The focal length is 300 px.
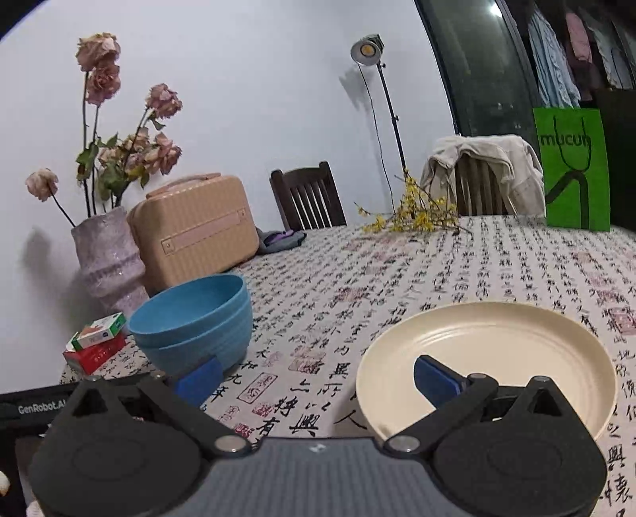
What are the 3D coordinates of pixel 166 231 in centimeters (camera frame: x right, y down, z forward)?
(-33.7, -12.2, 58.3)

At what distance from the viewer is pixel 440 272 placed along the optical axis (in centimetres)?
44.7

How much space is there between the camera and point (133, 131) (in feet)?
2.072

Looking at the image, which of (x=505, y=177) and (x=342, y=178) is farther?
(x=342, y=178)

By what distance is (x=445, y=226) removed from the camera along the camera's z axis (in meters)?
0.658

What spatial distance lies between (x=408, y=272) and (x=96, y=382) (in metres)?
0.467

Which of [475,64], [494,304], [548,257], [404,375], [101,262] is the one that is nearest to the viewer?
[404,375]

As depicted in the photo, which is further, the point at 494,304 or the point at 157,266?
the point at 157,266

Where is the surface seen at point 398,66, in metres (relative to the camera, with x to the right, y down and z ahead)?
(0.531, -1.478, 1.525)

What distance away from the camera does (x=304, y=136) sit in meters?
1.288

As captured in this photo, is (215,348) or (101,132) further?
(101,132)

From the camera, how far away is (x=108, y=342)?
0.428m

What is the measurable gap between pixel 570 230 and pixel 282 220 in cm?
100.0

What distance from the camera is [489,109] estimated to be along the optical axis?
1.545 metres

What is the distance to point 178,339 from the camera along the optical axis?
257 mm

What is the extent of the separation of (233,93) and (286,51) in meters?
0.539

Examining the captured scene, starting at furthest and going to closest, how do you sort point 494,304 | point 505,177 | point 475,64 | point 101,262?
point 475,64, point 505,177, point 101,262, point 494,304

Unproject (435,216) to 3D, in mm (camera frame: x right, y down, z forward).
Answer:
(276, -168, 655)

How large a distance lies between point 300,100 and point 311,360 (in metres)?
1.368

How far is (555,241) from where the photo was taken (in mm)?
441

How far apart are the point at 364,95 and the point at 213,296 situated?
79.07 inches

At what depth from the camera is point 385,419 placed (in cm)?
19.0

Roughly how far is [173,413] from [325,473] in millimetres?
41
